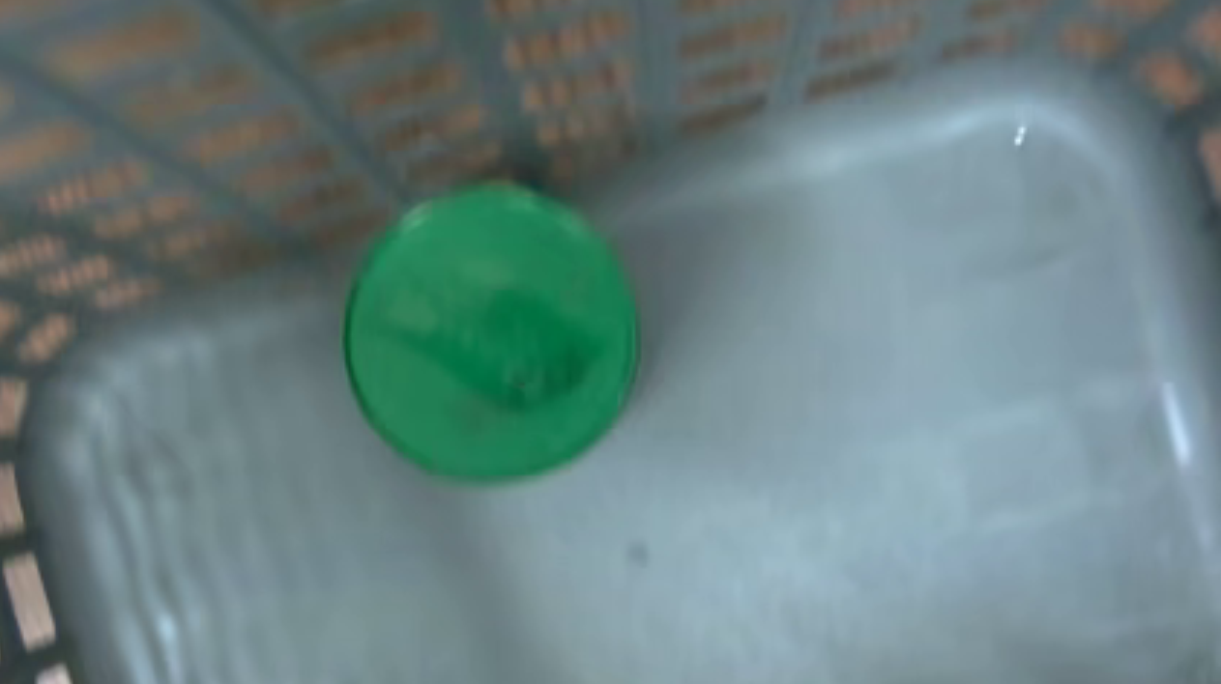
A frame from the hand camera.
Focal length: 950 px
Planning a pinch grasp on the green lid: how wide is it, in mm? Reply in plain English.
The real width of the green lid is roughly 64 mm.
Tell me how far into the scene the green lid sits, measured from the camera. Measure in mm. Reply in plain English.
Relative to the camera, the green lid sits at a depth of 207 mm.
